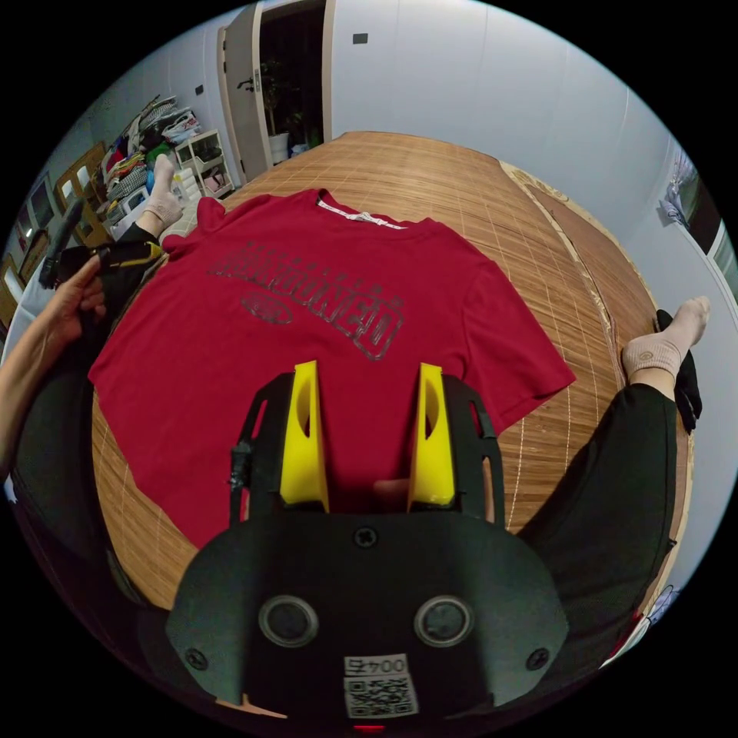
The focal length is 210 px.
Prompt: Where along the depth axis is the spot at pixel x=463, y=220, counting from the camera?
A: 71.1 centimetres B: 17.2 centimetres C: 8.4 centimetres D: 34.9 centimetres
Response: D

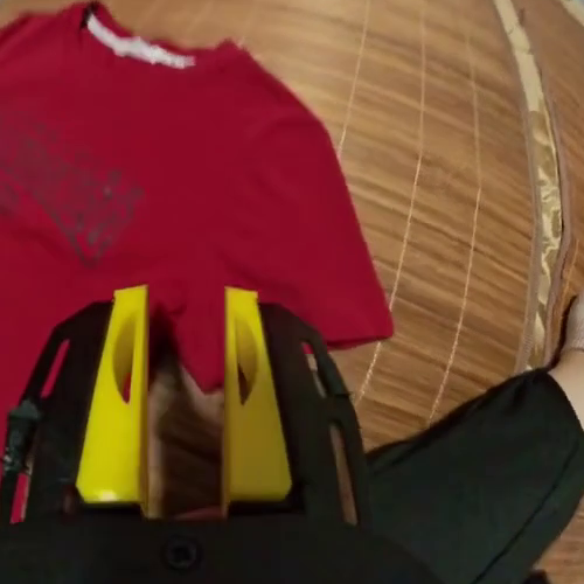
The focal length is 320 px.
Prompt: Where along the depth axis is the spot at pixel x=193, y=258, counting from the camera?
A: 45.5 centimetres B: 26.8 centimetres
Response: B

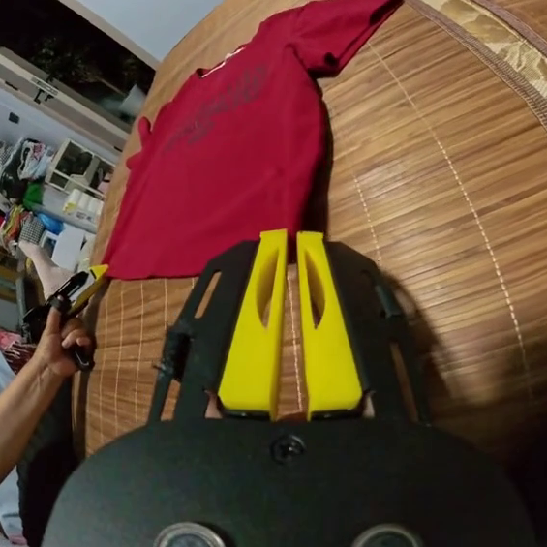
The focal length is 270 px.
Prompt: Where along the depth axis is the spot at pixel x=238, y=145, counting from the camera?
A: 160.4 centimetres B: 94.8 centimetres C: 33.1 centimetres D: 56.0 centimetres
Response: C

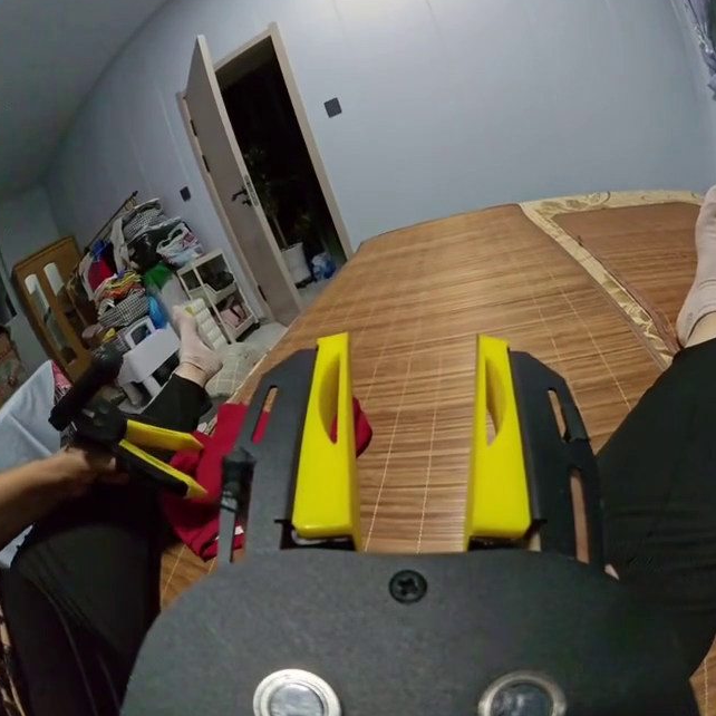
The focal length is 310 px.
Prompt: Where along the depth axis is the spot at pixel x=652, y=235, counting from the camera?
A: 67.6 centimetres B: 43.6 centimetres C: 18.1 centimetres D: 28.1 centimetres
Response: A

